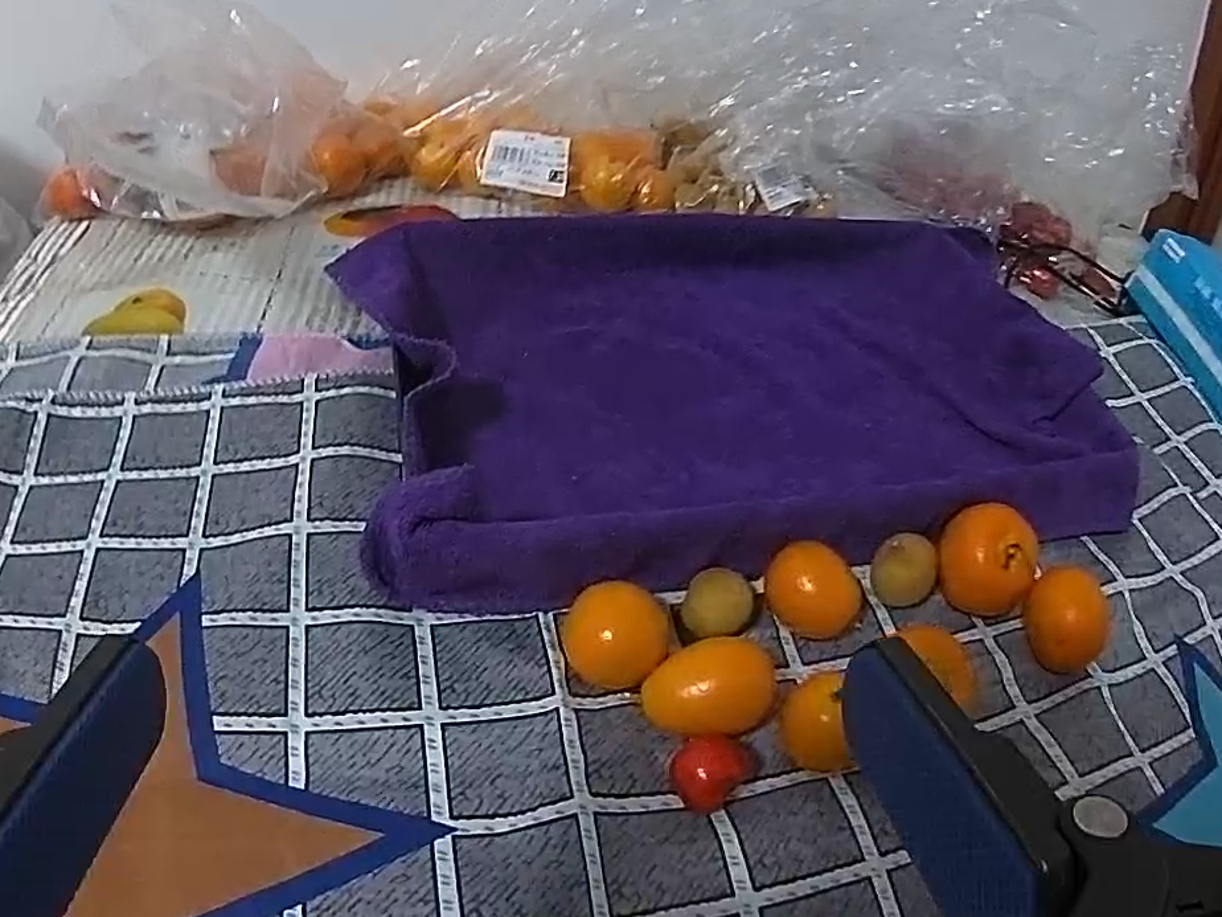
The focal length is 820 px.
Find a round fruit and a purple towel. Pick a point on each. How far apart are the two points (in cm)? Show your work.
Round fruit: pixel (619, 629), depth ≈ 24.2 cm
Purple towel: pixel (626, 396), depth ≈ 35.7 cm
Difference across the image ≈ 7.6 cm
Depth difference = 35.7 − 24.2 = 11.5 cm
Total distance = √(difference across the image² + depth difference²) = √(7.6² + 11.5²) = 13.8 cm
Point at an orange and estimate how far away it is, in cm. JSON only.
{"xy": [810, 588], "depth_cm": 25.7}
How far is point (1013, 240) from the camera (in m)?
0.47
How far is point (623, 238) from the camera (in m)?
0.42
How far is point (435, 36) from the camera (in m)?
0.52
